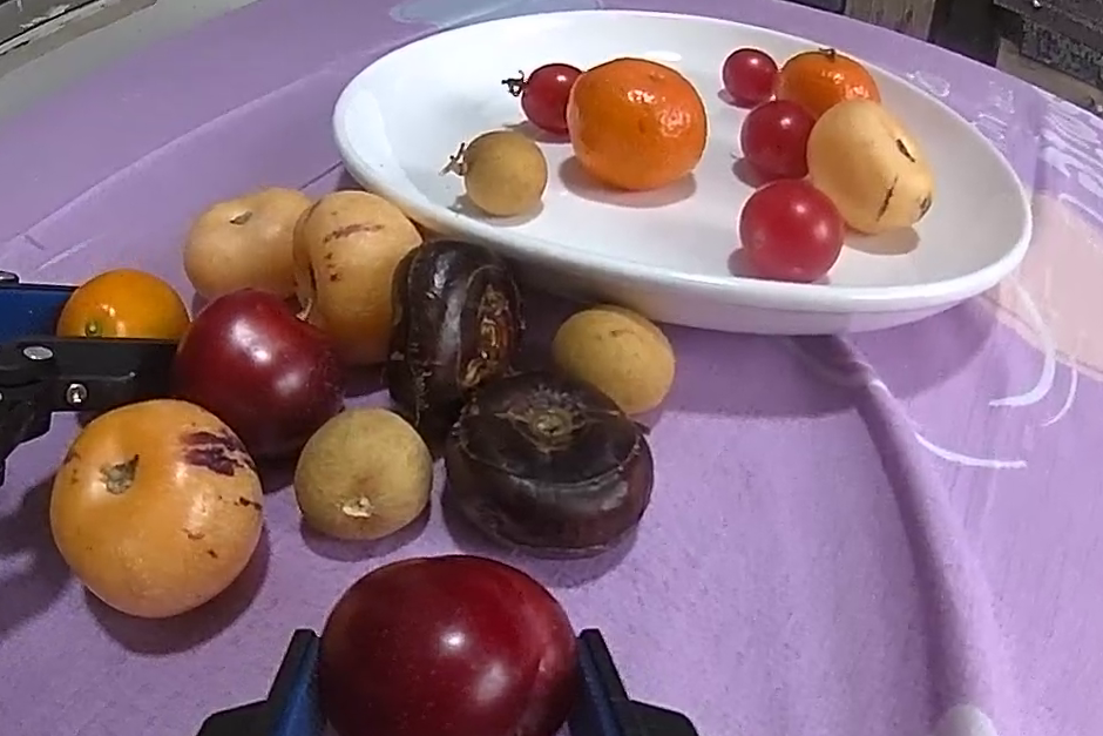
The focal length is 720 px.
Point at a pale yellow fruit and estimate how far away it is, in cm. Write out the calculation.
Location: (608, 348)
Endpoints: (566, 321), (670, 387)
Size in the image = √((670 − 566)² + (387 − 321)²) = 123 px
Actual size ≈ 2.9 cm
Depth = focal length × actual size ÷ size in the image = 720 × 2.9 ÷ 123 = 17.0 cm
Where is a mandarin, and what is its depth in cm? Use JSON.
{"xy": [634, 115], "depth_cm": 20.4}
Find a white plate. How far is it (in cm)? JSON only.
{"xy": [628, 263], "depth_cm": 15.3}
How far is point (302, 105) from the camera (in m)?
0.343
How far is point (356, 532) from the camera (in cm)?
14.9
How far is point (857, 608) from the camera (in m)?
0.134
